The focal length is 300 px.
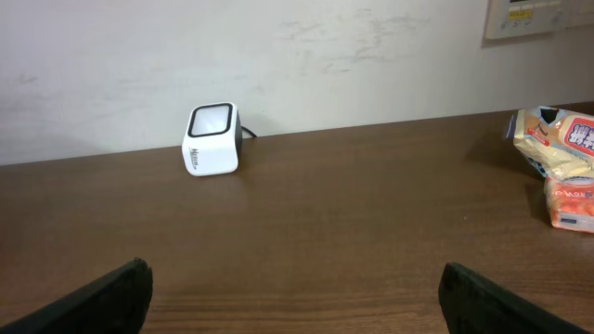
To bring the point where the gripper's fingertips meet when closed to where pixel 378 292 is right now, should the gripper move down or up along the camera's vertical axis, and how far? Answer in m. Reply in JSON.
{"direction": "down", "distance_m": 0.083}

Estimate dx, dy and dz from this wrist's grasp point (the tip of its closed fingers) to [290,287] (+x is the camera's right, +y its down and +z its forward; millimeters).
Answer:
(-4, 85, 202)

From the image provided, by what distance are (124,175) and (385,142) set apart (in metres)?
0.483

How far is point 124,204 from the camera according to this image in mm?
467

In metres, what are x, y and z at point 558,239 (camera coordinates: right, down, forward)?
(0.270, 0.076, 0.305)

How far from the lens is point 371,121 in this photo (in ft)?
2.039

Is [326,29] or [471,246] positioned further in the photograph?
[326,29]

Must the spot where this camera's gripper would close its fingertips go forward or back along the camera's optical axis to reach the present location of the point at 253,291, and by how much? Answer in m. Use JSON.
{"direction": "forward", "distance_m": 0.202}

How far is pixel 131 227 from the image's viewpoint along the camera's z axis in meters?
0.414

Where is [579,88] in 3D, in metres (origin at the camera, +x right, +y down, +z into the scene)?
(0.548, -0.148, 0.573)

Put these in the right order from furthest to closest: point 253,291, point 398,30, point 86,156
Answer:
point 86,156, point 398,30, point 253,291

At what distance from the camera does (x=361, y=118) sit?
61.8 centimetres

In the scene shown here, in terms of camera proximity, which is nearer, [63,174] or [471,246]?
[471,246]

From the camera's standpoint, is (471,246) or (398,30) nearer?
(471,246)

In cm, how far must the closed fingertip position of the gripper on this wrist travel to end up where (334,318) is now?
19.7

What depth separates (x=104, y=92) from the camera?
1.980ft

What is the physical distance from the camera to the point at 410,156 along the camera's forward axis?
0.490 m

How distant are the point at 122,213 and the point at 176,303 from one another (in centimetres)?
21.6

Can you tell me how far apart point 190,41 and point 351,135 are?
13.77 inches

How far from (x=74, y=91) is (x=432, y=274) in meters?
0.706

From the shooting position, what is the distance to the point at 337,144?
566 mm

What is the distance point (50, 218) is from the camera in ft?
1.501

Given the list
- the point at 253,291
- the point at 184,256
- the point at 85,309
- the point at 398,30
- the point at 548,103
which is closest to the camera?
the point at 85,309

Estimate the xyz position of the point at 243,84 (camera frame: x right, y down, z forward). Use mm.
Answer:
(-99, -159, 591)

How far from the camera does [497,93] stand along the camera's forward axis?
0.583 m

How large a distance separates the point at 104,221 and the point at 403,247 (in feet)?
1.343

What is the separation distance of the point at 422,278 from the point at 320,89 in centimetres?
40.6
